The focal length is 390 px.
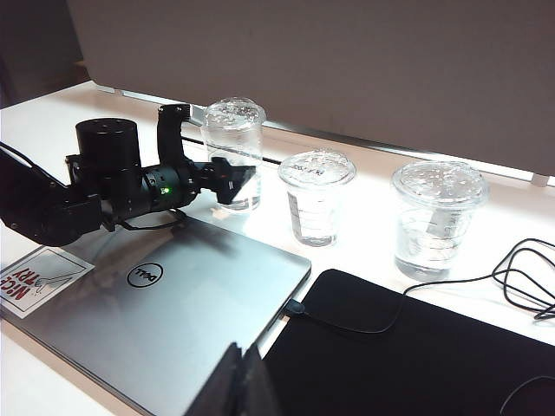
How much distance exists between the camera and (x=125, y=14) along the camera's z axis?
0.904 m

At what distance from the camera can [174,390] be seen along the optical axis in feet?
1.118

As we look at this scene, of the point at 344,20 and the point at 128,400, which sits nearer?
the point at 128,400

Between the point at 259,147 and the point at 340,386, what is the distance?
307 millimetres

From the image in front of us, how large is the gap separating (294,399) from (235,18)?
2.230ft

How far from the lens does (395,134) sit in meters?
0.721

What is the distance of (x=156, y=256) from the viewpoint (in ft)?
1.589

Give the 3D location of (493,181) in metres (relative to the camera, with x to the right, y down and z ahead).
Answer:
(0.346, -0.041, 0.650)

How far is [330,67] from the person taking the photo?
0.713m

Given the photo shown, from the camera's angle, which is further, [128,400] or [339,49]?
[339,49]

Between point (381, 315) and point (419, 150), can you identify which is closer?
point (381, 315)

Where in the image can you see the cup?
[236,130]

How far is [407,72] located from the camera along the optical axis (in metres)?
0.648

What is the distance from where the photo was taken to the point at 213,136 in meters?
0.493

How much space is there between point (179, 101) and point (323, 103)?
0.399 metres

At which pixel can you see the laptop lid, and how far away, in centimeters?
(166, 295), 43.1 centimeters

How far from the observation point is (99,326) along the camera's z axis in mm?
400

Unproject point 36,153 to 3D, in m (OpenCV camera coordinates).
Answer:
(-0.491, -0.106, 0.792)

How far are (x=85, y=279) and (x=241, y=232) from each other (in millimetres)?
201
